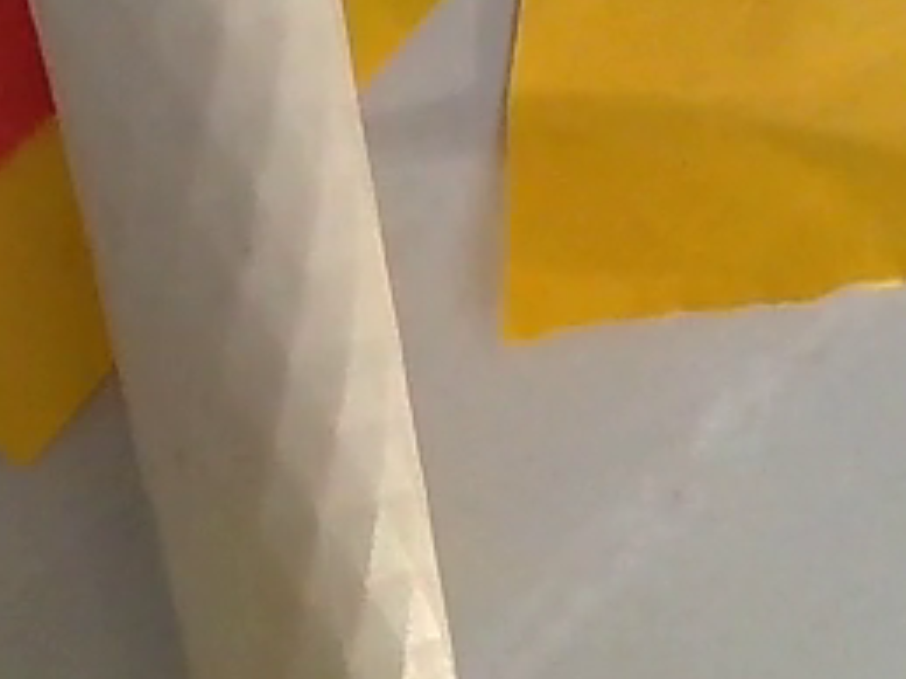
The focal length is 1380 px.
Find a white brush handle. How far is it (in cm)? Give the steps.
Position in the image: (260, 344)
Endpoints: (106, 294), (379, 234)
Size in pixels = sqrt((379 - 106)^2 + (294 - 234)^2) = 280 px
Actual size: about 2.0 cm
Distance = focal length * actual size / size in pixels = 1380 * 2.0 / 280 = 9.9 cm
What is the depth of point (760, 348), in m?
0.125
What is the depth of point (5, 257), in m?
0.114
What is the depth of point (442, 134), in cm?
11.9
